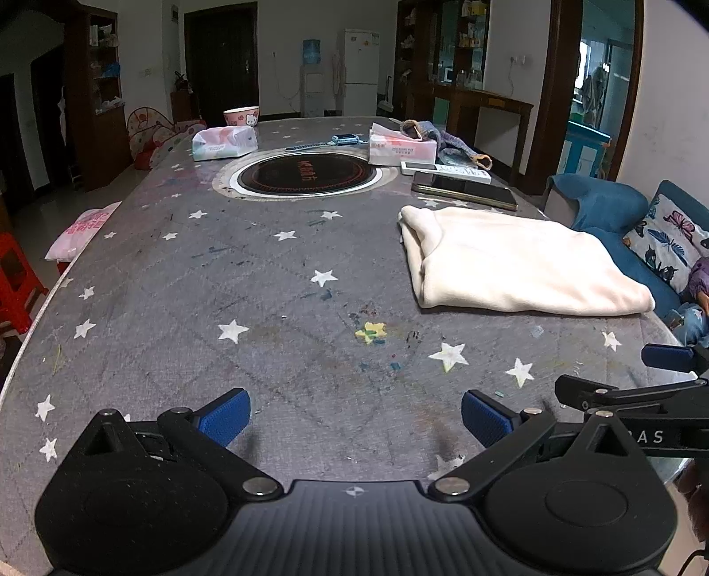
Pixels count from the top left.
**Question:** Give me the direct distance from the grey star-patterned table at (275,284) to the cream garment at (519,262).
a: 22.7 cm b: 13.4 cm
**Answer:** a

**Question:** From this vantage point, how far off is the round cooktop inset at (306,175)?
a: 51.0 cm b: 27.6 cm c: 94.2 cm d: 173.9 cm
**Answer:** a

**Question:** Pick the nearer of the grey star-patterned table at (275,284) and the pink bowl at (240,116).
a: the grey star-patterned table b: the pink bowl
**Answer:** a

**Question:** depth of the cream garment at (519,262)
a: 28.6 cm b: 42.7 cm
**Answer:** a

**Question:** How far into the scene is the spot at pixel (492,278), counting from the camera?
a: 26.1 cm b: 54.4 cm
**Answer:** a

